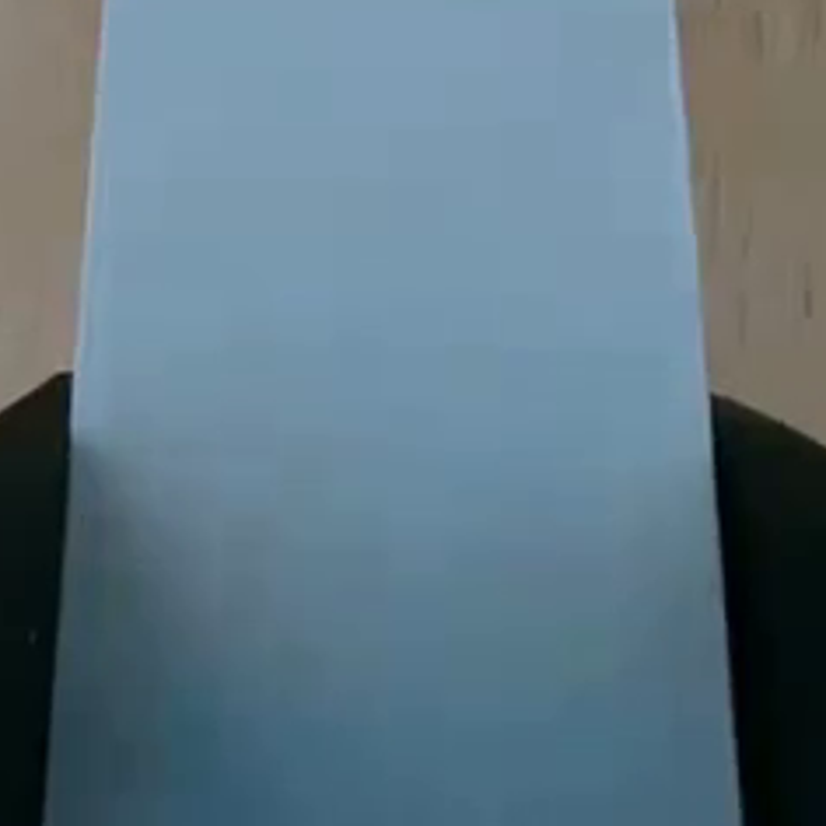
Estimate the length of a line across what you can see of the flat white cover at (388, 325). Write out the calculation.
Actual size ≈ 4.6 cm
Edges: (82, 325), (698, 325)
Size in the image = 698 - 82 = 616 px
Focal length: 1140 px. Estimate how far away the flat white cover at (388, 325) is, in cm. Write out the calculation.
Distance = focal length * actual size / size in the image = 1140 * 4.6 / 616 = 8.5 cm
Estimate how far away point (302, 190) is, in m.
0.089
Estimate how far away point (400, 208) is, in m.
0.088
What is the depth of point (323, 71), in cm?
9.2
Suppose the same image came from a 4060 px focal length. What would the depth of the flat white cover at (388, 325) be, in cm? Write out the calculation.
Distance = focal length * actual size / size in the image = 4060 * 4.6 / 616 = 30.3 cm
